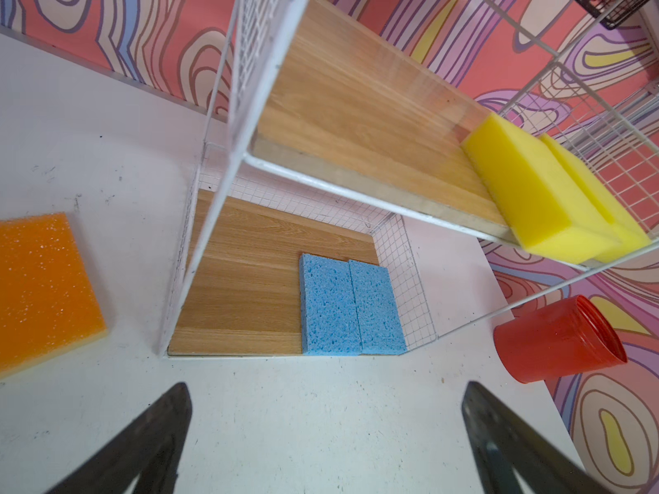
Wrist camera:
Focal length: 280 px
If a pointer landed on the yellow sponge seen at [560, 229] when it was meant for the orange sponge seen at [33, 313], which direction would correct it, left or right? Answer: left
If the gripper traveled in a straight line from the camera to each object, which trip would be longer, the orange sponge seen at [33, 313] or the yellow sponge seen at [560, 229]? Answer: the orange sponge
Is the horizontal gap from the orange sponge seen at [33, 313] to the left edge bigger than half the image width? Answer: no
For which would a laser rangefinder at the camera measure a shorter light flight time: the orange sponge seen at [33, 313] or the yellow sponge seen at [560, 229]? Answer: the yellow sponge
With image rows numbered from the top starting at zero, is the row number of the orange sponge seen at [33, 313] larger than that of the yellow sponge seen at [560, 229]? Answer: yes
